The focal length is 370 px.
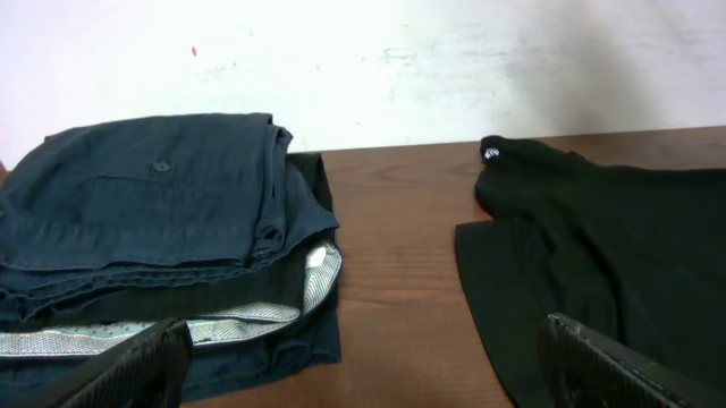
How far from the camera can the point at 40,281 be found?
0.25m

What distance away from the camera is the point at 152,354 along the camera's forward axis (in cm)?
7.7

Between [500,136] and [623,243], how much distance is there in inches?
10.74

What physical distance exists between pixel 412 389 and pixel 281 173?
8.23 inches

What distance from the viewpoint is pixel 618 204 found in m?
0.42

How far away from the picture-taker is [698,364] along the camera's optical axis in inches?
10.02

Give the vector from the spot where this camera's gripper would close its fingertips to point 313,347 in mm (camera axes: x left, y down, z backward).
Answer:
(38, 72, -177)

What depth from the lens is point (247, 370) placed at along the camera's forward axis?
10.17 inches

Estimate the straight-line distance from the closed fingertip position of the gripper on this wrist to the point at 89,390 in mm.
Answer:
57

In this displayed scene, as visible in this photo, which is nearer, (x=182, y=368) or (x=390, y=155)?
(x=182, y=368)

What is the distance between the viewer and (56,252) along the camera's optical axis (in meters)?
0.26

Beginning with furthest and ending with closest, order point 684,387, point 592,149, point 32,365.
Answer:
point 592,149 → point 32,365 → point 684,387

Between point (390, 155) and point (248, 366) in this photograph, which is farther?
point (390, 155)

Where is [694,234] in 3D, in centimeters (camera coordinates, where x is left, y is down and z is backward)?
(-33.5, 3.0, -37.2)

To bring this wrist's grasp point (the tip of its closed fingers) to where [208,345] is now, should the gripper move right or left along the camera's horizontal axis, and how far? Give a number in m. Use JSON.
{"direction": "left", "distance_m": 0.099}

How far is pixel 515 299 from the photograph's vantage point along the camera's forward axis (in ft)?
1.02

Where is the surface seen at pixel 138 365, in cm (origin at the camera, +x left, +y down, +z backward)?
(4.5, 3.2, -7.3)

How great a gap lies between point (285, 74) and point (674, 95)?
61.9 centimetres

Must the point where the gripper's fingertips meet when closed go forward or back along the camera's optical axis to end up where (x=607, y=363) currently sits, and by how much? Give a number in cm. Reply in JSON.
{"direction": "back", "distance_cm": 2.6}

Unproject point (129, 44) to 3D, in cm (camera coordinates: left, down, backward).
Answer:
(32.6, -22.1, -50.3)

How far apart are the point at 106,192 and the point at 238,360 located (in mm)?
175

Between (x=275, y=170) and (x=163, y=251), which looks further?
(x=275, y=170)

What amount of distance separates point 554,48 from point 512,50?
0.208 feet

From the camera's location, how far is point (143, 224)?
0.28m

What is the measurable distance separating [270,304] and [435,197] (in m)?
0.28

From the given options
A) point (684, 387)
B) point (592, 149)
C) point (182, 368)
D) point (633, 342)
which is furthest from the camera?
point (592, 149)

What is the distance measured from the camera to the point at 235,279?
0.879 feet
